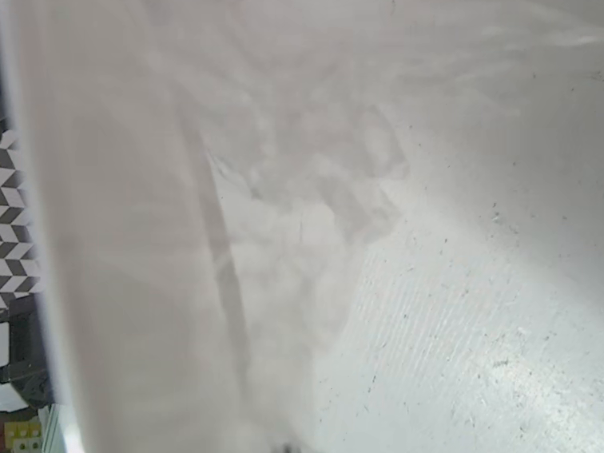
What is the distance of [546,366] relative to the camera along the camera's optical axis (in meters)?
0.242

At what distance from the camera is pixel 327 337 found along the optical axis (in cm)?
32.6

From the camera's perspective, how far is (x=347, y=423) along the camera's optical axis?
1.032 ft

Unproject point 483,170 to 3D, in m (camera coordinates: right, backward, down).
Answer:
(0.077, -0.262, -0.025)

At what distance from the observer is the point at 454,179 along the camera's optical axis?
0.892 ft

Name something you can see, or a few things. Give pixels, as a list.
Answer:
- wrap (305, 135)

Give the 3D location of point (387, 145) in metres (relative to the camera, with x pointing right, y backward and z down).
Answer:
(0.043, -0.301, -0.042)

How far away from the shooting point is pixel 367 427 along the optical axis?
0.305 metres

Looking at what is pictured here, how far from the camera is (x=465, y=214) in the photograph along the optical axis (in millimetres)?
267

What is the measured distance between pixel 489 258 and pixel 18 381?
31.5cm

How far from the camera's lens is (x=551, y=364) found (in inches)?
9.49

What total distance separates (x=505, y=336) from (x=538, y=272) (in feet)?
0.097

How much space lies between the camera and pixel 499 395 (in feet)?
0.837

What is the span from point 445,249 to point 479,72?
78mm
